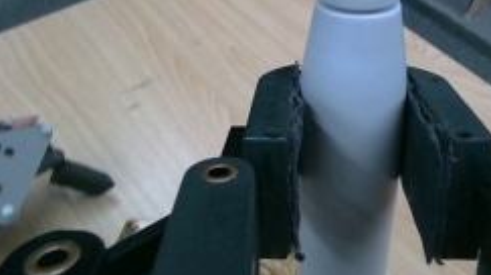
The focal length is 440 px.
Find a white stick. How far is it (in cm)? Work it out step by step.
Location: (354, 63)
Opposite edges: (302, 74), (405, 75)
Apparent size = √((405 - 302)² + (75 - 74)²) = 103 px
Actual size ≈ 2.2 cm
Distance from the camera = focal length · actual size / apparent size = 440 · 2.2 / 103 = 9.4 cm
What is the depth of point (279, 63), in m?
0.459
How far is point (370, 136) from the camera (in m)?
0.092
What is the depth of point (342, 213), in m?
0.100
